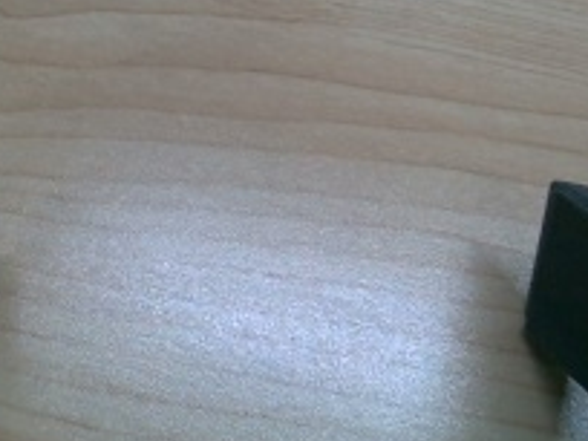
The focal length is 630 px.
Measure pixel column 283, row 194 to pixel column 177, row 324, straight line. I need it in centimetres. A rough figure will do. 3 centimetres
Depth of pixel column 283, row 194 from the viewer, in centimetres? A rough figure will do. 11 centimetres
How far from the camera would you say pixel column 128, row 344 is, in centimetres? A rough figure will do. 10 centimetres
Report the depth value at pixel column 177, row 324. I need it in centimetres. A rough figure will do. 10 centimetres
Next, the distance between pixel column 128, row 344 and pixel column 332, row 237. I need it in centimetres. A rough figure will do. 4 centimetres
